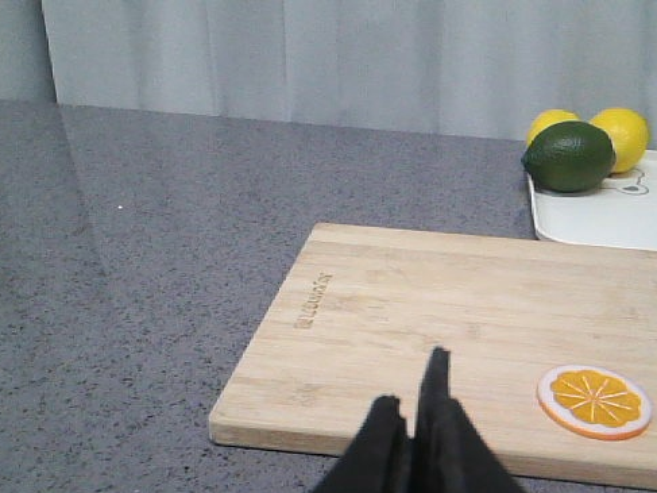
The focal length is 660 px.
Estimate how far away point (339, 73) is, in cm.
78.1
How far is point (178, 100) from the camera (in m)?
0.815
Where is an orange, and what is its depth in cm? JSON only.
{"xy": [594, 401], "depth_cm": 34.4}
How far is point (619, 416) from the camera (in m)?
0.335
